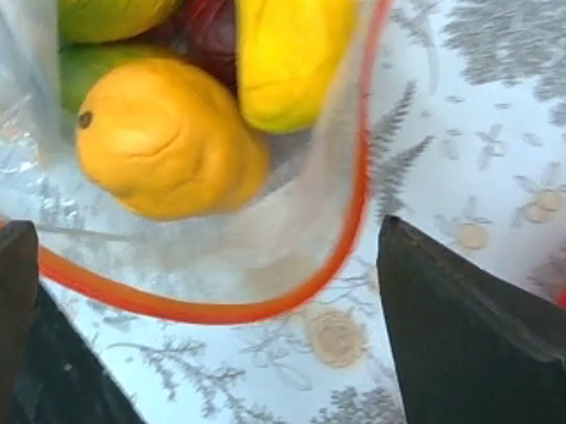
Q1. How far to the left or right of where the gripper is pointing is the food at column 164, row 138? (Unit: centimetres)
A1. left: 1.7 cm

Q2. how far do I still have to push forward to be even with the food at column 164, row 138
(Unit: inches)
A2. 3.4 in

